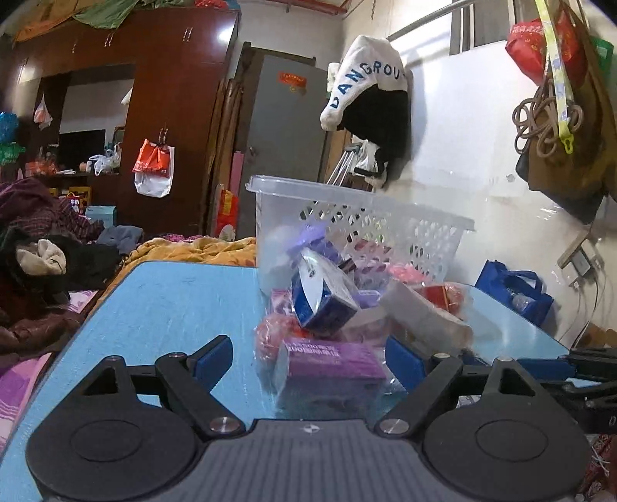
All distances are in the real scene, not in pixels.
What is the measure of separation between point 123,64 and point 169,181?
4.142 feet

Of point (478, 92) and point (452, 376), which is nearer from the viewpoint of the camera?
point (452, 376)

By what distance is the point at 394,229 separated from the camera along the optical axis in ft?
0.993

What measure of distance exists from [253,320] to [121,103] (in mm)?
3077

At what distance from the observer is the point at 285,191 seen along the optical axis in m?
0.261

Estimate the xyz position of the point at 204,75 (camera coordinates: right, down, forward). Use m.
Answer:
(-0.863, -1.667, 1.869)

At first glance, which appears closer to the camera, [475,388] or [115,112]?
[475,388]

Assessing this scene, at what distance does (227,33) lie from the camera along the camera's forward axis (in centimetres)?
174.8

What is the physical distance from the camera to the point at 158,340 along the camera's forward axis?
21.0cm

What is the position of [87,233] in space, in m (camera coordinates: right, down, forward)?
(-1.108, -0.207, 1.123)

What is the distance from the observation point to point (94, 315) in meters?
0.217

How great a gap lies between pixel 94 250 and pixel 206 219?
65.01 inches

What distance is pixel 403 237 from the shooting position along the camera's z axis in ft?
1.021

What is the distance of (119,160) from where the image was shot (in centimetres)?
198.1

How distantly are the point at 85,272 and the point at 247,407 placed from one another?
3.213 feet

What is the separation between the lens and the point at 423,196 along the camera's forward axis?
122.8 centimetres

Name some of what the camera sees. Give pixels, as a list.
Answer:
- purple box (331, 363)

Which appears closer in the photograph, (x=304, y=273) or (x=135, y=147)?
(x=304, y=273)
